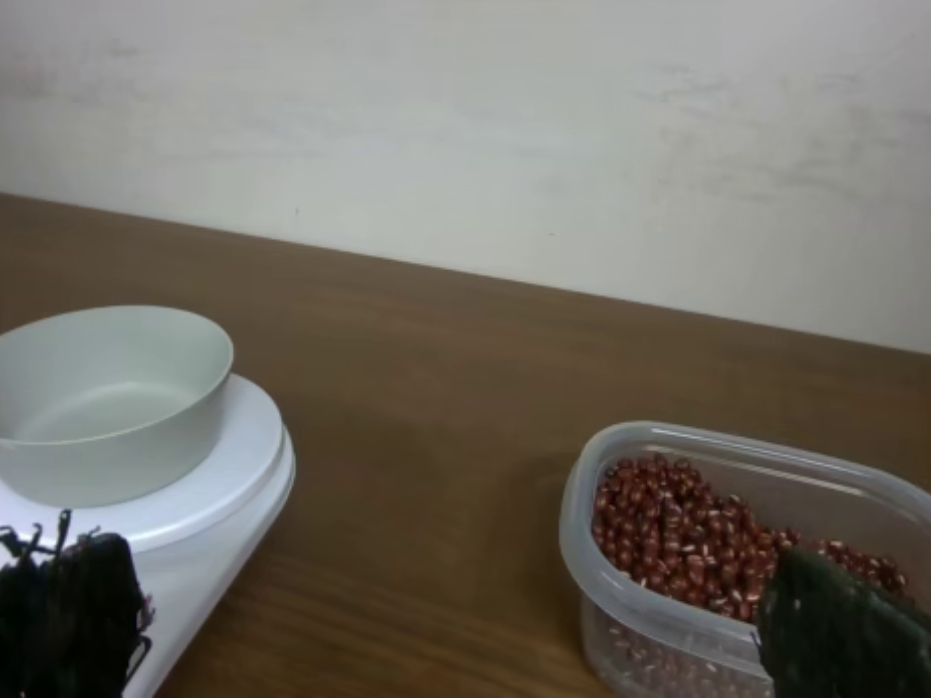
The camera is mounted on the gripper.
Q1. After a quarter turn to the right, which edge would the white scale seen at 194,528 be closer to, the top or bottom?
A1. top

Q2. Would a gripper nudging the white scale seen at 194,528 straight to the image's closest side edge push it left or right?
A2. left

